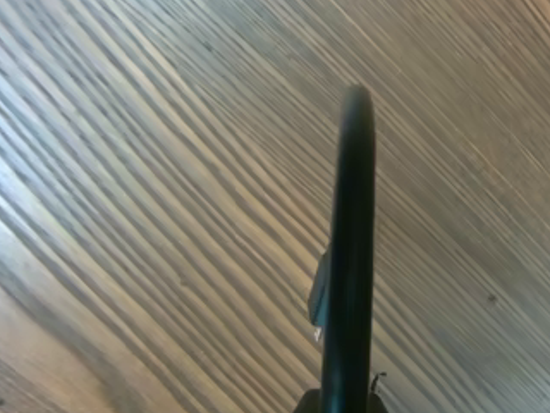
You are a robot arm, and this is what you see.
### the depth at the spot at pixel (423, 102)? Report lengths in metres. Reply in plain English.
Looking through the camera, the spot at pixel (423, 102) is about 0.228 metres away.

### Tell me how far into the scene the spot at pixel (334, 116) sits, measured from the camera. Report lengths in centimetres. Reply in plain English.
The distance between the lens and the spot at pixel (334, 116) is 23.2 centimetres.

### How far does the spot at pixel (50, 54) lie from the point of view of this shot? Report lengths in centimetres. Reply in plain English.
From the lens, the spot at pixel (50, 54) is about 23.5 centimetres away.

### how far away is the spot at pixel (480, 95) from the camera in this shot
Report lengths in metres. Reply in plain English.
From where the picture was taken, the spot at pixel (480, 95) is about 0.226 metres away.

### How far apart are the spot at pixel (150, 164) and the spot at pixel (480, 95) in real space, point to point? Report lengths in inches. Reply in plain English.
Measured in 3D, the distance from the spot at pixel (150, 164) to the spot at pixel (480, 95) is 5.5 inches.

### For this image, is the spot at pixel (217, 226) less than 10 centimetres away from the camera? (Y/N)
N

